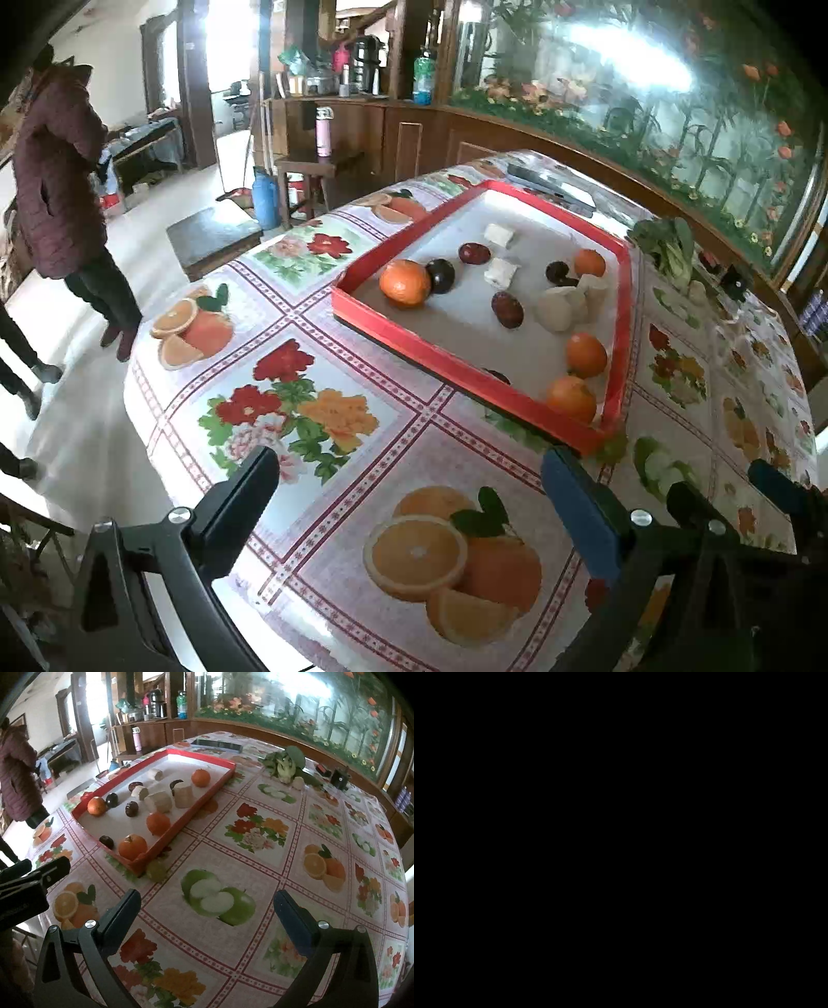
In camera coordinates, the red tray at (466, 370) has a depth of 17.4 centimetres.
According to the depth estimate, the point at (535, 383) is 20.2 centimetres from the camera.
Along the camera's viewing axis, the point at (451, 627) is 10.6 centimetres out.
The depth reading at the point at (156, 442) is 14.8 centimetres.
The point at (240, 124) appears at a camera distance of 311.2 centimetres.
